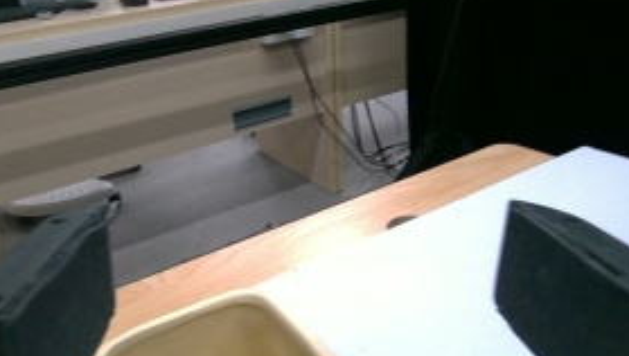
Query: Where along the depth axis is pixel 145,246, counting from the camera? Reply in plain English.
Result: The depth of pixel 145,246 is 156.6 cm.
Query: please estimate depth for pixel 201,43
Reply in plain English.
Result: The estimated depth of pixel 201,43 from the camera is 102.5 cm.
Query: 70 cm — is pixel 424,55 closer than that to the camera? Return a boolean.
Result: False
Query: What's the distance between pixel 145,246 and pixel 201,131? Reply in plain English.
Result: A string stretched from pixel 145,246 to pixel 201,131 would measure 44.0 cm.
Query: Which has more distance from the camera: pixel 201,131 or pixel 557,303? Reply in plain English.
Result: Of the pair pixel 557,303 and pixel 201,131, the one farther out is pixel 201,131.
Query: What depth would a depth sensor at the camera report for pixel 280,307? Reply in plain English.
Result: The range from the camera to pixel 280,307 is 20.3 cm.
